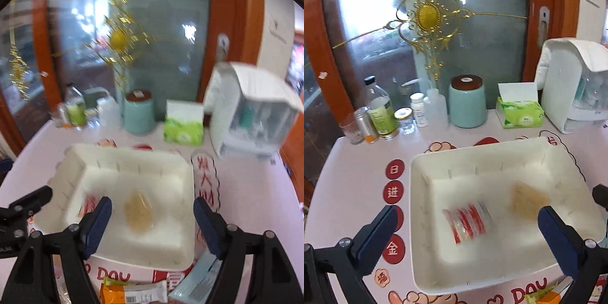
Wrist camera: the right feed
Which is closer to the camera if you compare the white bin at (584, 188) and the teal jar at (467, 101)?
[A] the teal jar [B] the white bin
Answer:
[B] the white bin
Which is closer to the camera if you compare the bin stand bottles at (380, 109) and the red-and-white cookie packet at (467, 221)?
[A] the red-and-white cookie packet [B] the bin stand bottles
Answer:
[A] the red-and-white cookie packet
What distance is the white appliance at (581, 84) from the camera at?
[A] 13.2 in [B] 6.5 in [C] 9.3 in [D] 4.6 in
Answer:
[A] 13.2 in
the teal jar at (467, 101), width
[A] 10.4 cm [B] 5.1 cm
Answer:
[A] 10.4 cm
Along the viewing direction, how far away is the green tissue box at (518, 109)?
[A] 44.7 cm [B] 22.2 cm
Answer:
[A] 44.7 cm
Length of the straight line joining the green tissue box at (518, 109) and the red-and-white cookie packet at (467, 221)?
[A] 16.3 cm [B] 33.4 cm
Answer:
[B] 33.4 cm
